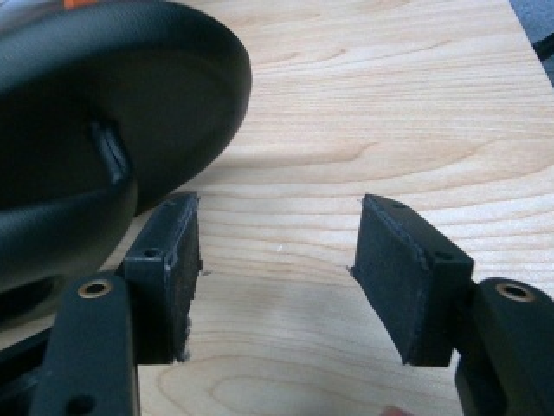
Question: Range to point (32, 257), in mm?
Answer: Approx. 93 mm.

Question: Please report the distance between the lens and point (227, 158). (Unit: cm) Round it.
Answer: Approx. 21 cm.

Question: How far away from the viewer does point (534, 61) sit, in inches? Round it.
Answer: Approx. 9 in.

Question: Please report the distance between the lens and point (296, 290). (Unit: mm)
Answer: Approx. 157 mm.

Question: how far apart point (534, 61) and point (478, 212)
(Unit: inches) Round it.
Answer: Approx. 5 in.

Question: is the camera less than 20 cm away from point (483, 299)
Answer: Yep.

